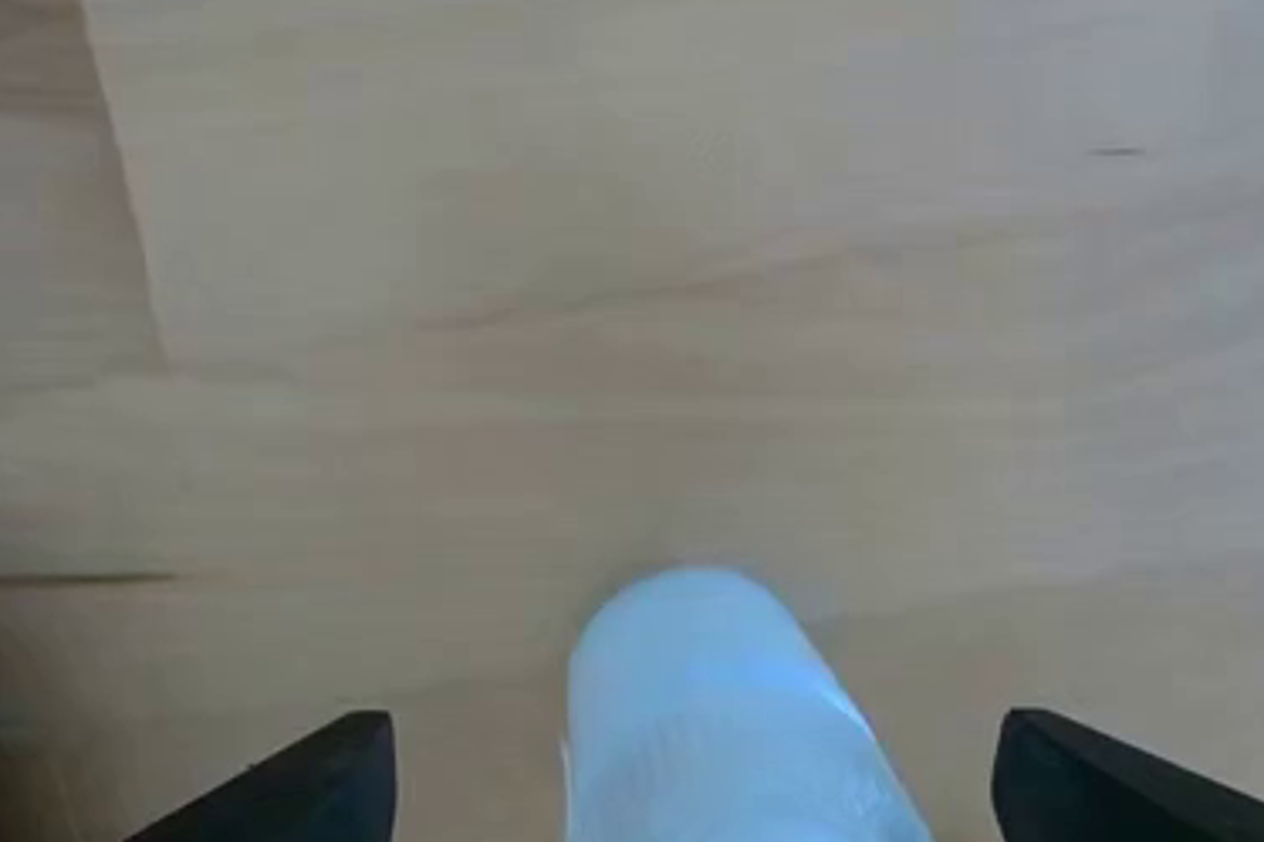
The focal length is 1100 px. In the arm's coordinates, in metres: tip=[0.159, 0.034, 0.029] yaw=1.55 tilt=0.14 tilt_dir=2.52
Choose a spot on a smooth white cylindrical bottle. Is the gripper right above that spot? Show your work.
Smooth white cylindrical bottle: pixel (731, 809)
Spot straight below the gripper: (688, 764)
Offset right in the image ≈ 0.001 m
Offset up in the image ≈ 0.002 m
Image right, in the arm's axes = (cos(yaw), sin(yaw)) = (cos(1.55), sin(1.55)) = (0.021, 1.000)
Image up, in the arm's axes = (-sin(yaw), cos(yaw)) = (-1.000, 0.021)
Move = offset right × image right + offset up × image up = 0.001 × (0.021, 1.000) + 0.002 × (-1.000, 0.021) = (-0.002, 0.001) m
Goal = tip + move = (0.159, 0.034) + (-0.002, 0.001) = (0.157, 0.035) m
Length of the move = √((-0.002)² + 0.001²) = 0.002 m
Lined up (within 0.02 m)? 0.002 < 0.02, so yes
